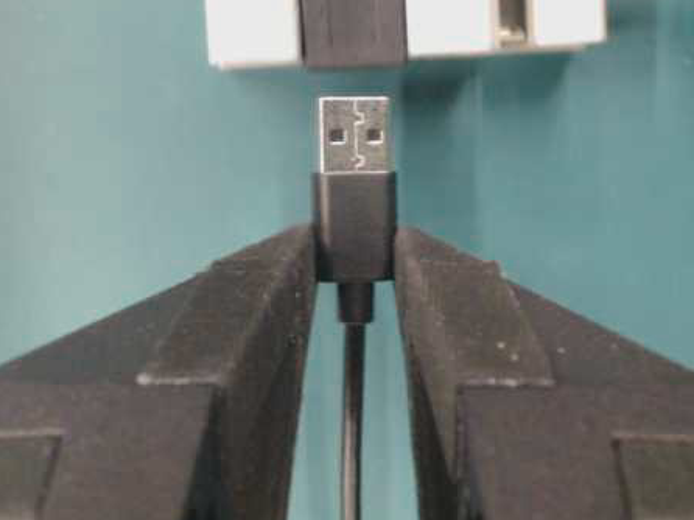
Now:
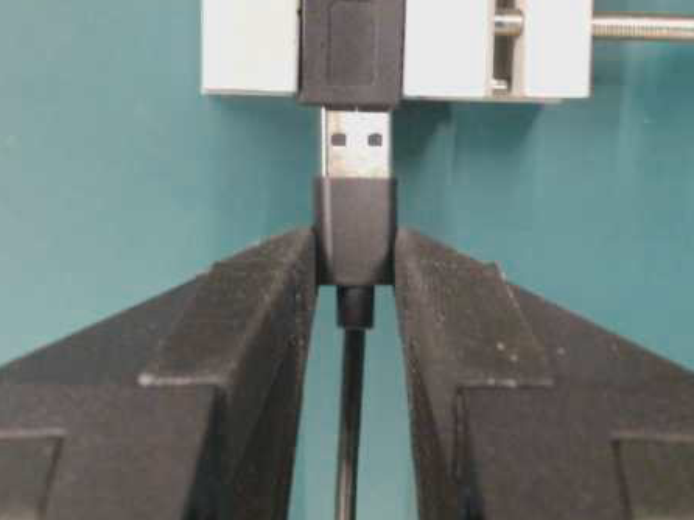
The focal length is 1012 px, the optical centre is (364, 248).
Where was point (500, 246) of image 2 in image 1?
[535, 200]
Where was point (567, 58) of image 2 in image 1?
[579, 1]
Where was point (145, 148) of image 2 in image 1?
[173, 126]
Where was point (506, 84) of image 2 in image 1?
[523, 34]
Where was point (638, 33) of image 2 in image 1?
out of view
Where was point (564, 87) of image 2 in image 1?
[576, 33]
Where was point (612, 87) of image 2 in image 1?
[645, 26]
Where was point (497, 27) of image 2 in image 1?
out of view
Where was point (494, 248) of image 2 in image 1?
[529, 202]
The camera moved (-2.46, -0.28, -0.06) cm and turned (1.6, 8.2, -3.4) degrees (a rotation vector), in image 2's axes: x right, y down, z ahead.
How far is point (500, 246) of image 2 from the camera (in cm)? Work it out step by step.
Match in image 1: (535, 200)
Lens distortion: small
Corrected for the turn = (535, 200) rotated by (-1.6, -8.2, 3.4) degrees = (390, 235)
Parallax in x = 390 - 500 = -110 px
Pixels from centre = 390 - 364 = 26 px
Depth = (focal length · move right - pixels from centre · move ahead) / parallax = (1012 · (-2.46) - 26 · (-0.06)) / (-110) = (-2489.52 - (-1.56)) / (-110) = -2487.96 / (-110) = 22.6 cm
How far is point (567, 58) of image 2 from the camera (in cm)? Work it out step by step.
Match in image 1: (579, 1)
Lens distortion: small
Corrected for the turn = (579, 1) rotated by (-1.6, -8.2, 3.4) degrees = (443, 44)
Parallax in x = 443 - 567 = -124 px
Pixels from centre = 443 - 364 = 79 px
Depth = (focal length · move right - pixels from centre · move ahead) / parallax = (1012 · (-2.46) - 79 · (-0.06)) / (-124) = (-2489.52 - (-4.74)) / (-124) = -2484.78 / (-124) = 20.0 cm
